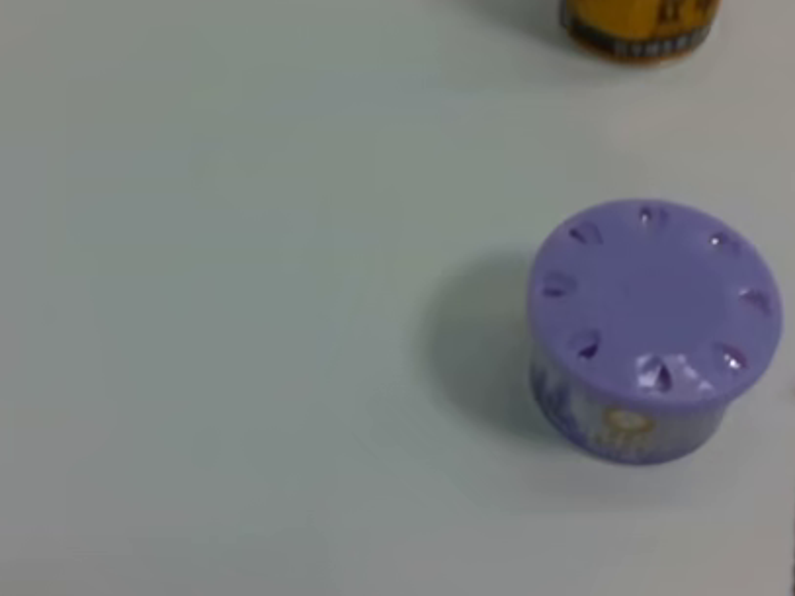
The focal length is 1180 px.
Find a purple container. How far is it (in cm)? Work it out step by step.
Pixel: (653, 329)
Opposite edges: (654, 202), (654, 464)
Size in the image = 464 - 202 = 262 px
Real size ~ 8.6 cm
Distance = focal length * real size / size in the image = 1180 * 8.6 / 262 = 38.7 cm
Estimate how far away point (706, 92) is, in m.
0.504
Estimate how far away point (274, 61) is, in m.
0.520
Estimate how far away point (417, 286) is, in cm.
44.3
